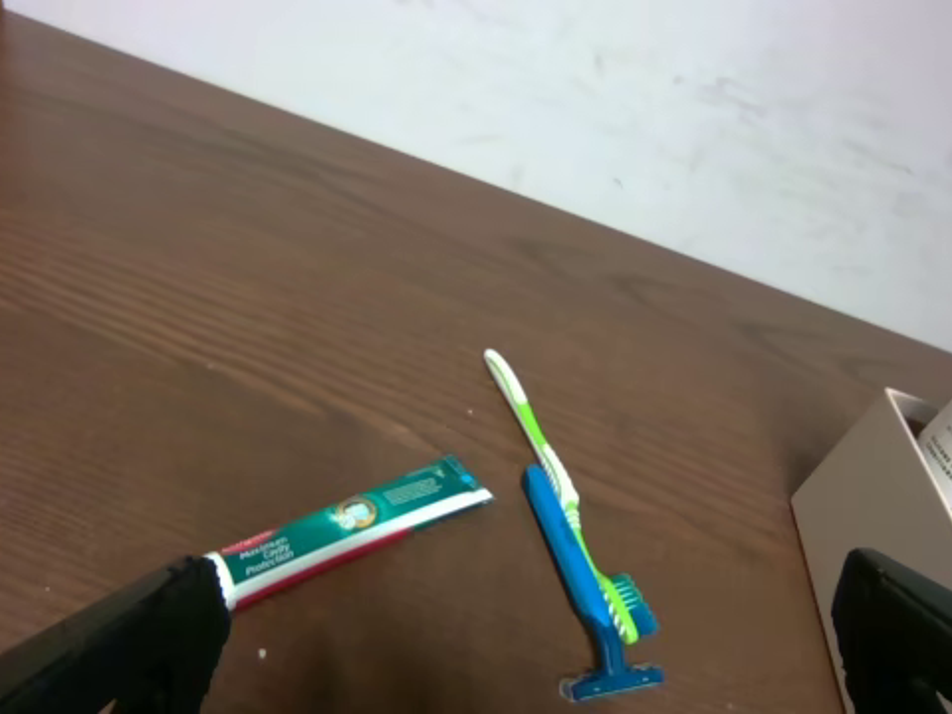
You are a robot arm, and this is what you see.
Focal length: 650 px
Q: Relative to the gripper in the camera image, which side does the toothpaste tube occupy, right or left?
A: left
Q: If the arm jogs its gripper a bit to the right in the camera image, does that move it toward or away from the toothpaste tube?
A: away from
